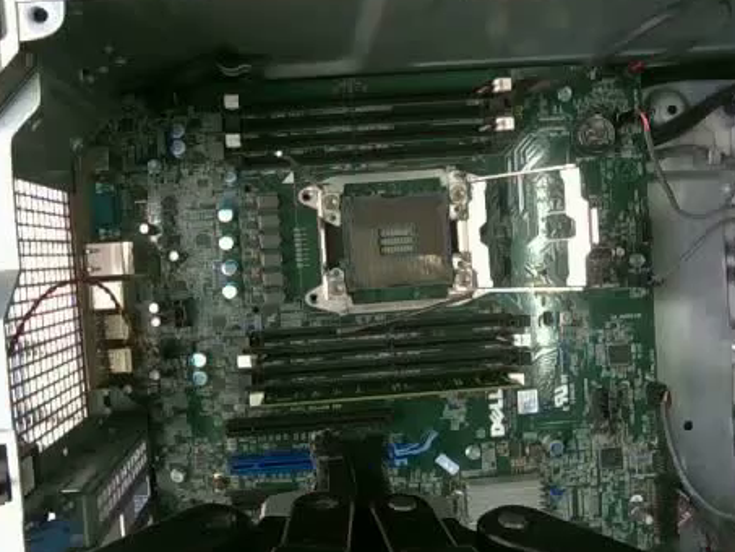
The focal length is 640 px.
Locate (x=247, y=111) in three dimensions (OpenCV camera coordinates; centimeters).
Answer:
(-6.4, -8.8, 33.5)

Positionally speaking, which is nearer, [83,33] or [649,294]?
[83,33]

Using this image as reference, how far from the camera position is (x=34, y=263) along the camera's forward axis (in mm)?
248

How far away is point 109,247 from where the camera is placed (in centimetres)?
30.9

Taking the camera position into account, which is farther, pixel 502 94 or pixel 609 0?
pixel 502 94

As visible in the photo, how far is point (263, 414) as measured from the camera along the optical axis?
1.148 feet

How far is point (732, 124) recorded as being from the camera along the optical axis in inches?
15.25

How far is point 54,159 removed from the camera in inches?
10.31

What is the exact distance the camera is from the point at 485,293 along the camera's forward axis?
14.11 inches

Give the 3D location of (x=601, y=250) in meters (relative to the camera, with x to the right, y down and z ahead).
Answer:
(0.128, -0.014, 0.364)

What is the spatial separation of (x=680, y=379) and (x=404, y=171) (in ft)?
0.676

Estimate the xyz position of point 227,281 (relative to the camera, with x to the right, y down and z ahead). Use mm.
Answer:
(-77, 3, 345)

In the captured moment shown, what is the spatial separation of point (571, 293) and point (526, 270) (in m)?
0.034

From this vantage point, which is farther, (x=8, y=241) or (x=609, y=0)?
(x=609, y=0)

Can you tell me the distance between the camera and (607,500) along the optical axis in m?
0.372

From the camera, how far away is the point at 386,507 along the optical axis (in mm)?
114

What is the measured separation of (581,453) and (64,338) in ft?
0.926

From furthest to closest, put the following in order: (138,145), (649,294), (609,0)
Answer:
(649,294)
(138,145)
(609,0)

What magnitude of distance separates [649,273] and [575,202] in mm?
85

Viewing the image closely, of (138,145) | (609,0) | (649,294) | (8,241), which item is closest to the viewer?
(8,241)

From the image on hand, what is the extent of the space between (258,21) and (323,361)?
17.8cm

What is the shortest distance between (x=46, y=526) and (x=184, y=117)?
0.213 metres

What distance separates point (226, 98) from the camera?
32.3 centimetres
